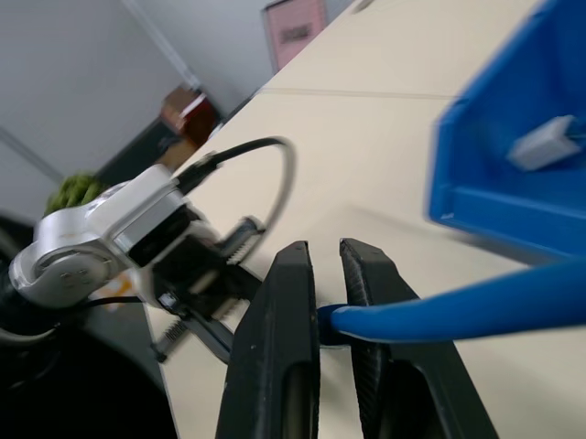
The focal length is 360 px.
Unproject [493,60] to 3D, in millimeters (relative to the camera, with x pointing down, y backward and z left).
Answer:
(-101, -227, -130)

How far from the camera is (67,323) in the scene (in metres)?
0.299

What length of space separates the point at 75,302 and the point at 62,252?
55 millimetres

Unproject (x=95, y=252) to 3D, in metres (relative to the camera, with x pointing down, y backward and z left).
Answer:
(0.023, -0.240, 0.129)

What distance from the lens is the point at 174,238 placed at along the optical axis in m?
0.209

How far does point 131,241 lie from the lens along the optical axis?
197 millimetres

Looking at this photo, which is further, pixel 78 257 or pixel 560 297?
pixel 78 257

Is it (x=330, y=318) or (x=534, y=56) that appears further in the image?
(x=534, y=56)

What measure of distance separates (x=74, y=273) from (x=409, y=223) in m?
0.245

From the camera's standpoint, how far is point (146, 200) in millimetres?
195

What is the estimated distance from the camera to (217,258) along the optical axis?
209 mm

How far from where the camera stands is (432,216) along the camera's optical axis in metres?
0.226

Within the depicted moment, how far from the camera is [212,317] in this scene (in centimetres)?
21.3

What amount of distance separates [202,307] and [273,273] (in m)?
0.148

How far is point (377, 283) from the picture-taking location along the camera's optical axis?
0.238 ft

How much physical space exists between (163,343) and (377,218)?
19.2 cm

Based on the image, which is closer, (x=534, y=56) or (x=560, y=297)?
(x=560, y=297)
